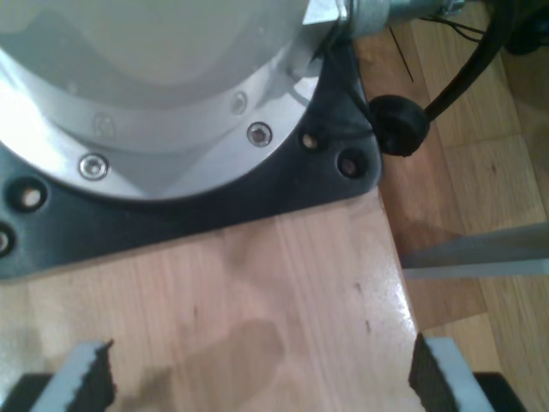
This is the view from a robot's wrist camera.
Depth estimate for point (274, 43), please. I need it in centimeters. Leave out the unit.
8.8
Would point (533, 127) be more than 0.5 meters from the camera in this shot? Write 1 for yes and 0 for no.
1
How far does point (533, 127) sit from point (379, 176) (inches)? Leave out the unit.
40.8
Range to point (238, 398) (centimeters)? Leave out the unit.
18.1
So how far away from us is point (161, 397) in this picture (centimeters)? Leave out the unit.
17.6
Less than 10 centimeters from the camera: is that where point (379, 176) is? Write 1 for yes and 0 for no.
0
